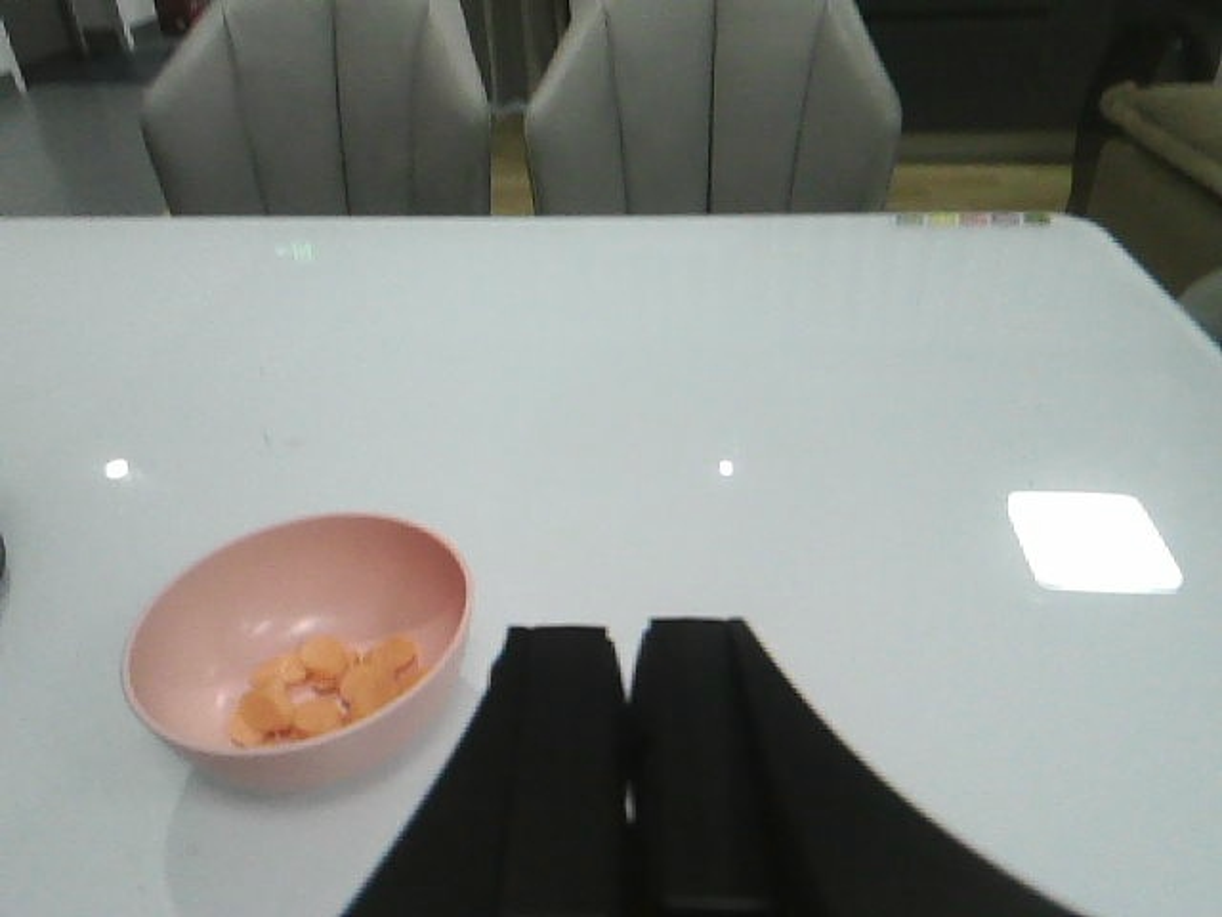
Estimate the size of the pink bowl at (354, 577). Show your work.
Physical span ~ 13.1 cm
Edge pixels: (192, 760), (422, 529)
Span in pixels = sqrt((422 - 192)**2 + (760 - 529)**2) = 326 px
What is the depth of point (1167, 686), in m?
0.410
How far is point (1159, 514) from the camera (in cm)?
50.7
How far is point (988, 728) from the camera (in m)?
0.394
